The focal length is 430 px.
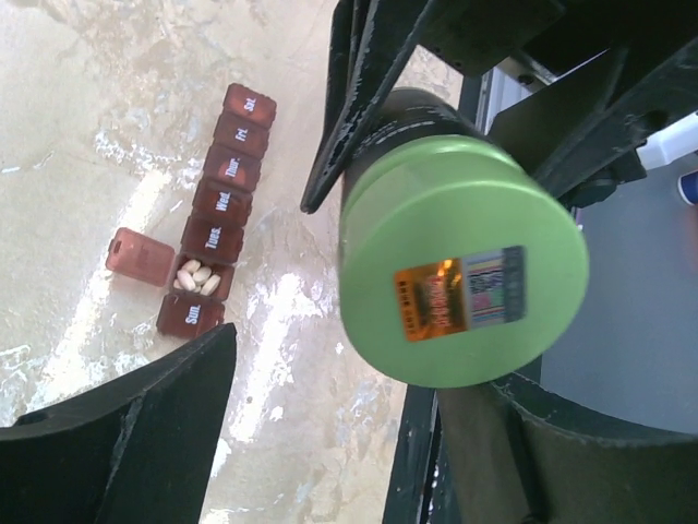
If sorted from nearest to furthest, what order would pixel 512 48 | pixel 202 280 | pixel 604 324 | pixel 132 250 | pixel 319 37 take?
pixel 512 48, pixel 132 250, pixel 202 280, pixel 319 37, pixel 604 324

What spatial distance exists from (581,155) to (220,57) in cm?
32.7

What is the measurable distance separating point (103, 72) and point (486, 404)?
1.142 ft

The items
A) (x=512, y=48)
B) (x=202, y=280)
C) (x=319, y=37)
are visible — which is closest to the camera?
(x=512, y=48)

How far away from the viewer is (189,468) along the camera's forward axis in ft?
0.35

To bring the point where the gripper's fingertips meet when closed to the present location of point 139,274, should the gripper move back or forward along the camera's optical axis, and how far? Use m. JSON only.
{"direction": "forward", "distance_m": 0.113}

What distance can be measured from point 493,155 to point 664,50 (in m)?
0.06

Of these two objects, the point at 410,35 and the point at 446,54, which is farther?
the point at 446,54

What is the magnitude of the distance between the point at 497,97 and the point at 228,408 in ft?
1.51

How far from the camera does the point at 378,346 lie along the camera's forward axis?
0.290ft

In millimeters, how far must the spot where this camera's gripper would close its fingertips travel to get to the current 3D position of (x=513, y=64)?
121

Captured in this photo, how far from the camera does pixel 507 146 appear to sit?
5.88 inches

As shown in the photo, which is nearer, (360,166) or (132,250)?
(360,166)

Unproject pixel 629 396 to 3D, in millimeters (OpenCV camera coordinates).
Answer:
(322, 154, 494)

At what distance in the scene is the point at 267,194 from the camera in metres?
0.35

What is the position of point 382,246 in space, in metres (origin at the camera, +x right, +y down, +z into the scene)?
(0.005, -0.003, 0.078)

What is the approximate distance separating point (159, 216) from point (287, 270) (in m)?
0.10

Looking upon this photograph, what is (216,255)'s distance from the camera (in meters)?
0.29

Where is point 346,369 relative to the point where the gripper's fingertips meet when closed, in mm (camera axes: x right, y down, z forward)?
(0, 60, 196)

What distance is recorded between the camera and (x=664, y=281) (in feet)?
1.93

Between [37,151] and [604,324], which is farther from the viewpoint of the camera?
[604,324]

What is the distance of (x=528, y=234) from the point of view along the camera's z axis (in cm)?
7.8

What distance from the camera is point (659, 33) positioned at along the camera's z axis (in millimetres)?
108

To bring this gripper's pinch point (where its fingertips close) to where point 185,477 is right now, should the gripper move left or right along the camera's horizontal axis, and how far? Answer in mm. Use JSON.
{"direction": "left", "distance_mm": 33}

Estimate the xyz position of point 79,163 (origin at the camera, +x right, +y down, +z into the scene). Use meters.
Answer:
(-0.188, -0.069, 0.286)

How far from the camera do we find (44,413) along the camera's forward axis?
75 mm

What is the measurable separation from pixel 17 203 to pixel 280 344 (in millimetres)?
194
